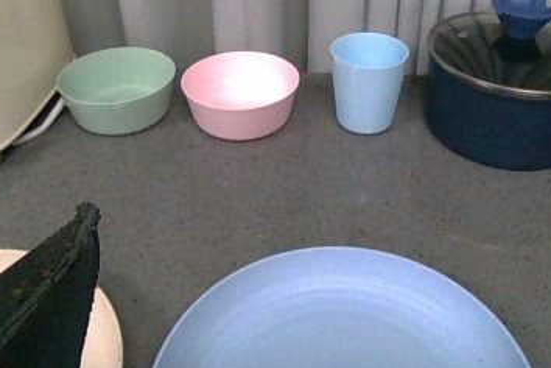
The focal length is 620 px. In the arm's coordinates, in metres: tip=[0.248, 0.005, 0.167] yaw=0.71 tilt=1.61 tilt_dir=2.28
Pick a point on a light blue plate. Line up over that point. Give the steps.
Light blue plate: at (346, 359)
Going straight down, the gripper lands: below the image
Gap right in the image ≈ 0.015 m
Gap up in the image ≈ 0.190 m
Image right, in the arm's axes = (cos(yaw), sin(yaw)) = (cos(0.71), sin(0.71)) = (0.758, 0.652)
Image up, in the arm's axes = (-sin(yaw), cos(yaw)) = (-0.652, 0.758)
Move = gap right · image right + gap up · image up = 0.015 · (0.758, 0.652) + 0.190 · (-0.652, 0.758) = (-0.113, 0.154) m
Target = tip + move = (0.248, 0.005) + (-0.113, 0.154) = (0.135, 0.159) m
Length of the move = √((-0.113)² + 0.154²) = 0.191 m
Lined up to begin with (within 0.02 m)? 0.191 ≥ 0.02, so no
